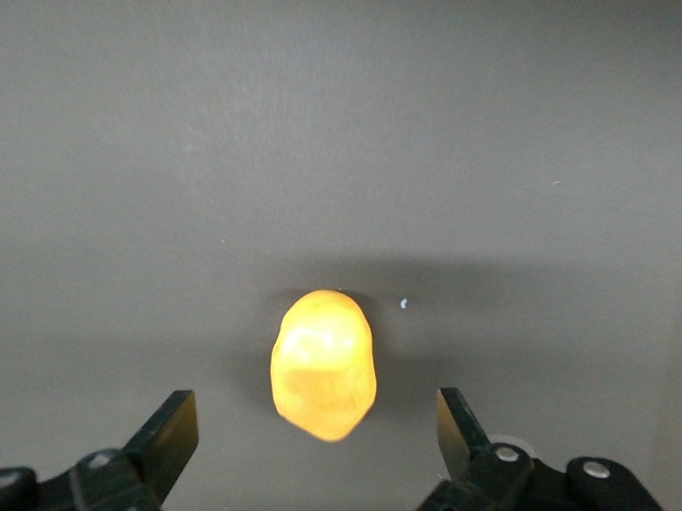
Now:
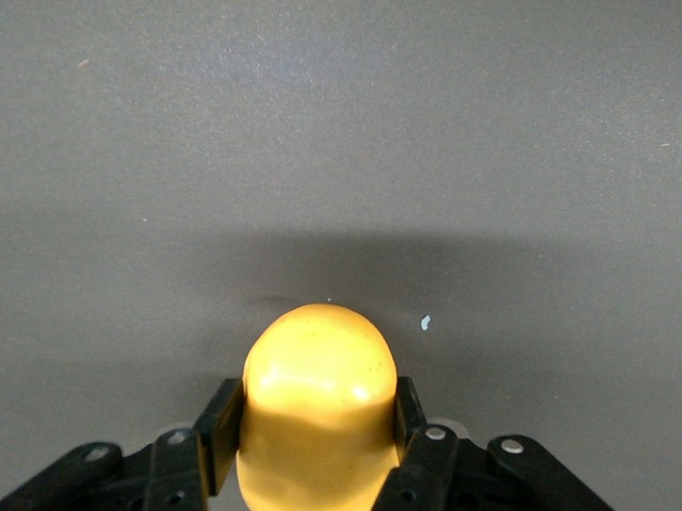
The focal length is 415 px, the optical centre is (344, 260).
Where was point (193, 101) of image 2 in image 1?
[252, 166]
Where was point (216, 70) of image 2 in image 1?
[267, 147]
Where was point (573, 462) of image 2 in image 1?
[512, 402]
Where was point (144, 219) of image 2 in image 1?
[221, 240]
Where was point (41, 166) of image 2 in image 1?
[159, 209]
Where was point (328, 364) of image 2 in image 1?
[338, 324]
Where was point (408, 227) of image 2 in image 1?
[390, 241]
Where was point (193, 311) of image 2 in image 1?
[251, 298]
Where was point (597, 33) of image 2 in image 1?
[506, 116]
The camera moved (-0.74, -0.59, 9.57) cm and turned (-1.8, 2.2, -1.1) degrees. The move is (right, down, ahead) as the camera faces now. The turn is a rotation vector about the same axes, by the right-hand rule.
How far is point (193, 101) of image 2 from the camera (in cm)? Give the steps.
Same point in image 1: (252, 166)
Lens distortion: small
Without the rotation = (252, 166) rotated by (1.8, -2.2, 1.1) degrees = (236, 149)
Disparity in y = 149 - 101 = 48 px
Pixels from centre = 149 - 260 = -111 px
Depth = (focal length * move down - pixels from centre * move ahead) / disparity = (415 * (-0.59) - (-111) * 9.57) / 48 = (-244.85 - (-1062.27)) / 48 = 817.42 / 48 = 17.0 cm
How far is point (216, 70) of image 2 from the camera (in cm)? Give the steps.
Same point in image 1: (267, 147)
Lens distortion: small
Without the rotation = (267, 147) rotated by (1.8, -2.2, 1.1) degrees = (252, 130)
Disparity in y = 130 - 70 = 60 px
Pixels from centre = 130 - 260 = -130 px
Depth = (focal length * move down - pixels from centre * move ahead) / disparity = (415 * (-0.59) - (-130) * 9.57) / 60 = (-244.85 - (-1244.1)) / 60 = 999.25 / 60 = 16.7 cm
